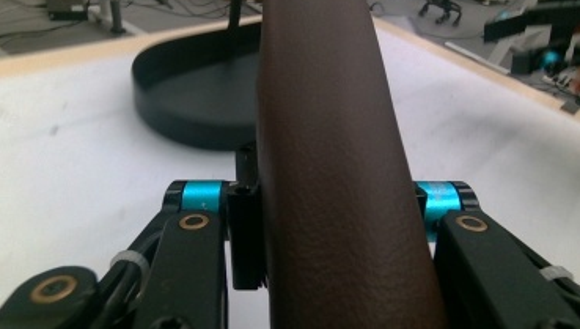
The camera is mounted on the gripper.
What is the distance between the camera and the case @ [334, 158]? Reply in plain English.
=> From the lens, the case @ [334, 158] is about 0.073 m away.
What is the distance between the camera and point [211, 227]? Reply in plain English.
=> From the lens, point [211, 227] is about 0.075 m away.
What is the distance between the camera and point [99, 158]? Reply in plain English.
=> From the lens, point [99, 158] is about 0.243 m away.
What is the distance between the camera and point [475, 233]? Reply in plain English.
=> From the lens, point [475, 233] is about 0.074 m away.
